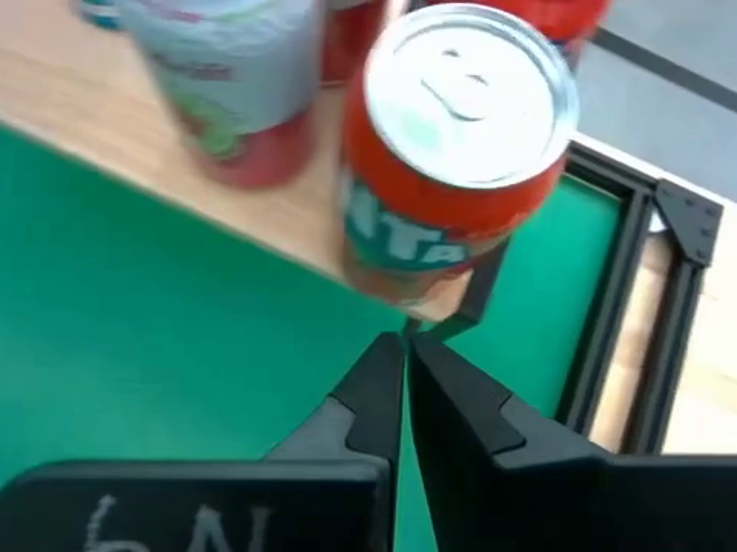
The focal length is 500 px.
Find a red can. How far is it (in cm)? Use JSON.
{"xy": [458, 121], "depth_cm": 12.8}
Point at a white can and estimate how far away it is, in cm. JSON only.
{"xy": [231, 48], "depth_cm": 14.4}
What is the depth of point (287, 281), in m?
0.38
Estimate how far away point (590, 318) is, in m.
0.39
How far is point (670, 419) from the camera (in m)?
0.38
